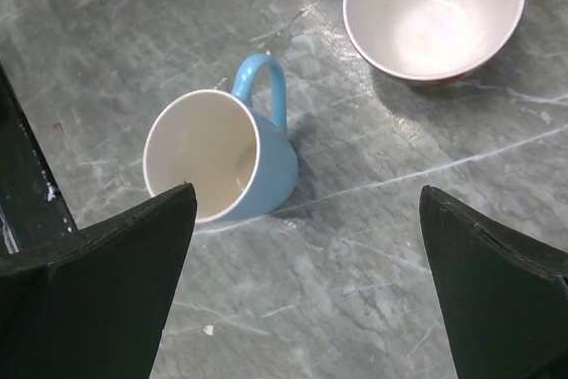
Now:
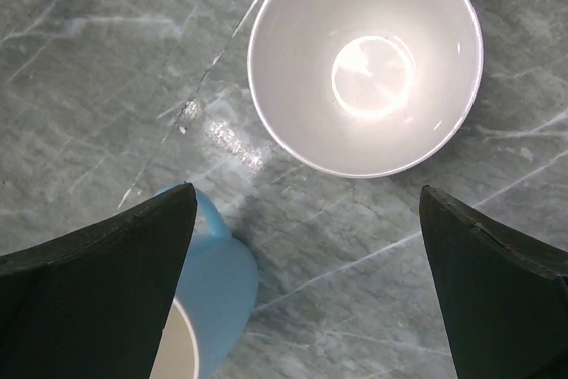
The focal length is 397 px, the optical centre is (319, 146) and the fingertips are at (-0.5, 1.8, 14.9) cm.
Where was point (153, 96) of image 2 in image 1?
[252, 24]
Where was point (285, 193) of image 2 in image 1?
[337, 115]
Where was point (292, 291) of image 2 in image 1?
[321, 198]
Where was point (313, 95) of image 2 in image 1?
[383, 38]
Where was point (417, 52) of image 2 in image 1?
[470, 16]
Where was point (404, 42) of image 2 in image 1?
[462, 9]
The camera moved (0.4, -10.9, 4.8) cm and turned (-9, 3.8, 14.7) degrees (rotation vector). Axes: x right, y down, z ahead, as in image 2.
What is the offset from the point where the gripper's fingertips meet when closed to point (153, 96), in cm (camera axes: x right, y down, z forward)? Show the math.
Same point in image 1: (252, 24)
Lens distortion: small
With the camera's turn undone = (252, 24) rotated by (9, -3.8, -14.7) degrees = (180, -24)
Parallax in y = -24 - 96 = -120 px
Pixels from centre = -24 - 146 = -170 px
Depth = (focal length * move down - pixels from centre * move ahead) / parallax = (397 * (-10.9) - (-170) * 4.8) / (-120) = (-4327.3 - (-816)) / (-120) = -3511.3 / (-120) = 29.3 cm
Right of the camera: about -12.3 cm
Down from the camera: about -3.8 cm
From the fingertips = (right, down, depth) - fingertips = (-12.3, -3.8, 29.3) - (-0.5, 1.8, 14.9) = (-11.8, -5.6, 14.4) cm
Between the fingers? no
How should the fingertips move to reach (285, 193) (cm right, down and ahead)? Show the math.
Same point in image 1: (337, 115)
Lens distortion: small
With the camera's turn undone = (337, 115) rotated by (9, -3.8, -14.7) degrees = (294, 51)
Parallax in y = 51 - 193 = -142 px
Pixels from centre = 51 - 146 = -95 px
Depth = (focal length * move down - pixels from centre * move ahead) / parallax = (397 * (-10.9) - (-95) * 4.8) / (-142) = (-4327.3 - (-456)) / (-142) = -3871.3 / (-142) = 27.3 cm
Right of the camera = (x - centre x) * depth / focal length = (285 - 319) * 27.3 / 397 = -2.3 cm
Down from the camera = (y - centre y) * depth / focal length = (193 - 146) * 27.3 / 397 = 3.2 cm
From the fingertips = (right, down, depth) - fingertips = (-2.3, 3.2, 27.3) - (-0.5, 1.8, 14.9) = (-1.8, 1.4, 12.4) cm
Between the fingers? no
